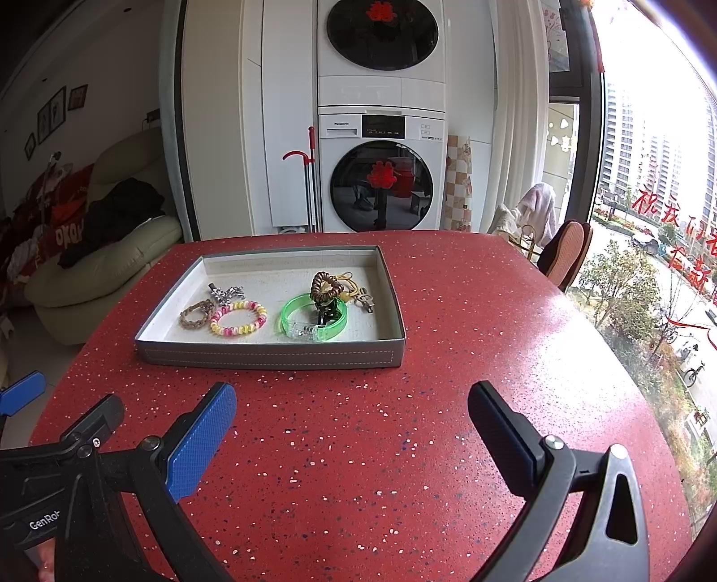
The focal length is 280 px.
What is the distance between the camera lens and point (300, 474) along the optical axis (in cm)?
17.3

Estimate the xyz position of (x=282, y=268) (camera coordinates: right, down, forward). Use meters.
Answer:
(-0.108, -0.058, 0.419)

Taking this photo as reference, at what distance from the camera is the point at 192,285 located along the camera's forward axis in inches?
14.62

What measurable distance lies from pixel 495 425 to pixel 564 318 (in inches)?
13.67

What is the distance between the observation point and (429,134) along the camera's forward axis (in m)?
1.060

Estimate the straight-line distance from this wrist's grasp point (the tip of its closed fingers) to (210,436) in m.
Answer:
0.072

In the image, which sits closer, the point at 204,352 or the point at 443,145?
the point at 204,352

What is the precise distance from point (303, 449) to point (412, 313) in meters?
0.206

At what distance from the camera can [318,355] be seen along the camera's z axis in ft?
0.801

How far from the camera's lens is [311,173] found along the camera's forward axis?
101.4cm

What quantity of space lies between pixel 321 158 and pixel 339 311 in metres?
1.075

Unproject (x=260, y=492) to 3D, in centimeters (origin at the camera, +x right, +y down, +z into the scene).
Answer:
(-6.5, 13.4, 15.8)

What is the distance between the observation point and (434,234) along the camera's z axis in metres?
0.548

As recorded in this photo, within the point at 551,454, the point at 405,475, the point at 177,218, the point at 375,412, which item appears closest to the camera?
the point at 551,454

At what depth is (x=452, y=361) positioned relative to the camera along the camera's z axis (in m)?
0.263

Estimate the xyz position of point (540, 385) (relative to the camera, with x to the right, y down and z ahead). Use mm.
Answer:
(193, 82, 225)

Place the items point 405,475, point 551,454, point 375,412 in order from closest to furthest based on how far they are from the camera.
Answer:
point 551,454 → point 405,475 → point 375,412

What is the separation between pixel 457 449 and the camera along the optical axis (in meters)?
0.185

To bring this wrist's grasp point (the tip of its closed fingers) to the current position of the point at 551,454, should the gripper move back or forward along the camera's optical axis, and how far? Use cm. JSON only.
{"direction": "back", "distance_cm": 7.5}

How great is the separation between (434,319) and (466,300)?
6.9 cm

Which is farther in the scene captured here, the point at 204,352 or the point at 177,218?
the point at 177,218

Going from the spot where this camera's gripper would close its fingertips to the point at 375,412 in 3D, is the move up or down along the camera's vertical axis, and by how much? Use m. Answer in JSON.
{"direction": "down", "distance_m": 0.053}

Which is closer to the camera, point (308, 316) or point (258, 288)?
point (308, 316)

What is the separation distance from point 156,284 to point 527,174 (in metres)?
1.275

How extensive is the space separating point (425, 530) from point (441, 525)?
0.45 inches

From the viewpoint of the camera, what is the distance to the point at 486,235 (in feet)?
1.823

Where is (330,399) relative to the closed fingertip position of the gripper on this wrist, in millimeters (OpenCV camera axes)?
(-20, 45, 102)
